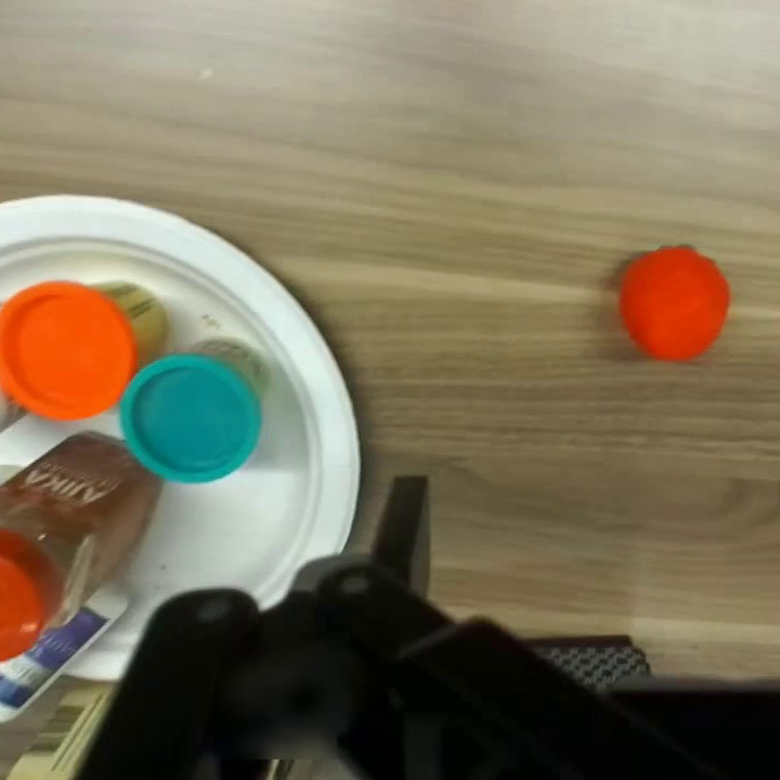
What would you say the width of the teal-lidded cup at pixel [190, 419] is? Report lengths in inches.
2.0 inches.
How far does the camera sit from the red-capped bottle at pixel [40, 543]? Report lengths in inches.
10.7 inches.
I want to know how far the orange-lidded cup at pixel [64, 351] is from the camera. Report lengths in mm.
293 millimetres.
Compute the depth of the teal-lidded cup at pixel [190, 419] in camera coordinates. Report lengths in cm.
30.1 centimetres.
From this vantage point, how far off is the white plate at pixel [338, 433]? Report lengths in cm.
34.1 centimetres.
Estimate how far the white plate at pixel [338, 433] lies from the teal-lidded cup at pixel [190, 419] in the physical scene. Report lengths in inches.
2.5 inches.
